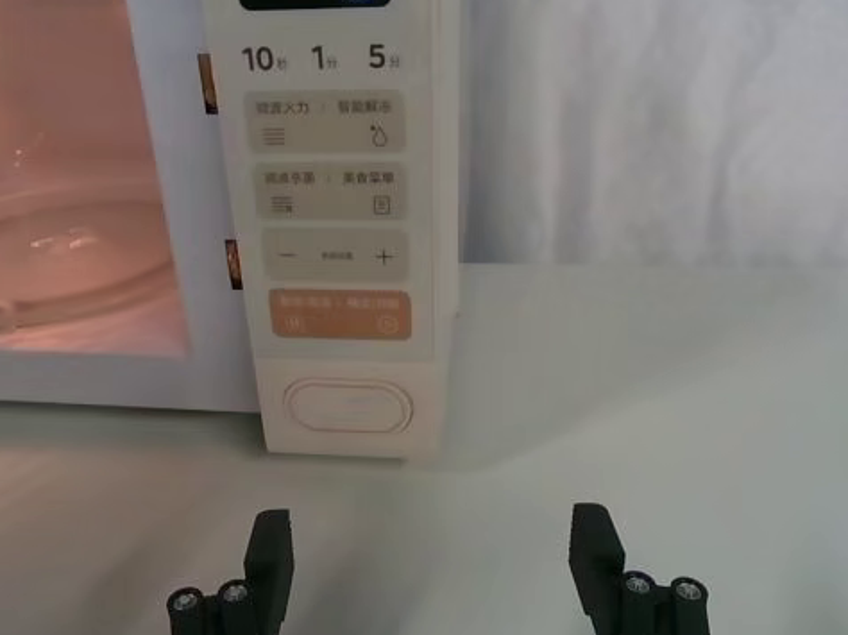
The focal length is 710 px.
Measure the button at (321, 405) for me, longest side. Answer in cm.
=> 5.6
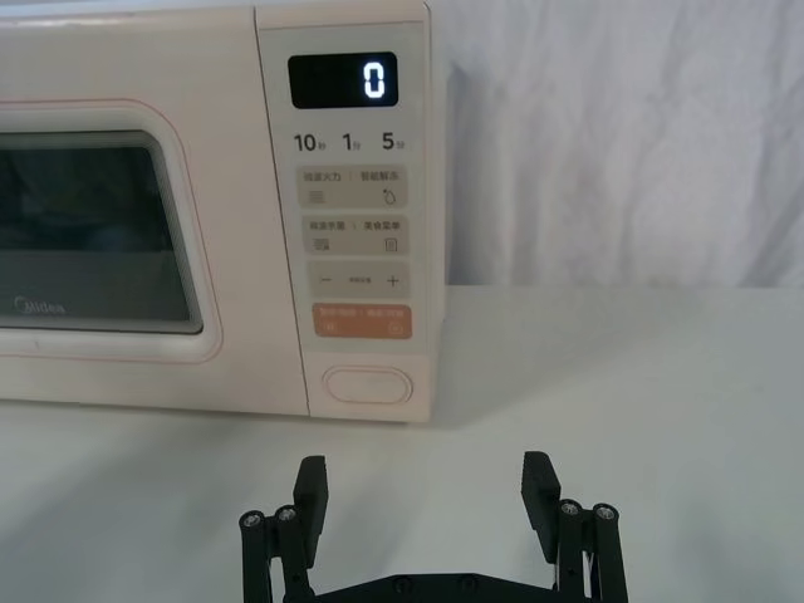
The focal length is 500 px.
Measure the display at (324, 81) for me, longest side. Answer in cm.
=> 5.1
